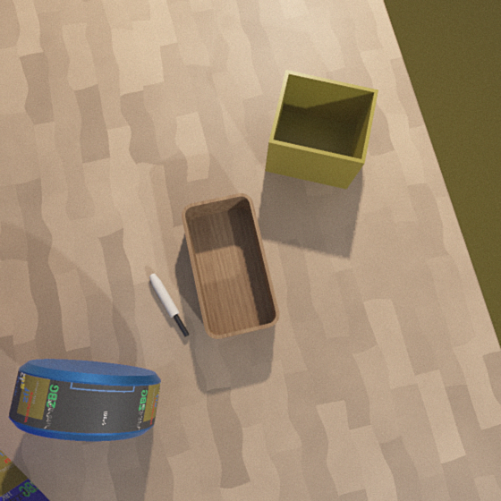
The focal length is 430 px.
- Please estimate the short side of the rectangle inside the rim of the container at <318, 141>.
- Roughly 0.05 m.
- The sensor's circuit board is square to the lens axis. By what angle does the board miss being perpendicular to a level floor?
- Roughly 79°.
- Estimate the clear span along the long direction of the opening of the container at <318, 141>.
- Roughly 0.06 m.
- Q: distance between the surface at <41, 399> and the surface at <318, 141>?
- Roughly 0.26 m.
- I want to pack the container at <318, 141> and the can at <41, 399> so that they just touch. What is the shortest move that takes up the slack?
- Roughly 0.17 m.
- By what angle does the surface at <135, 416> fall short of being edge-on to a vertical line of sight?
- Roughly 33°.
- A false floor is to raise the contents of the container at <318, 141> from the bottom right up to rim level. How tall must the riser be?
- Roughly 0.05 m.
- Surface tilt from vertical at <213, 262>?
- Roughly 90°.
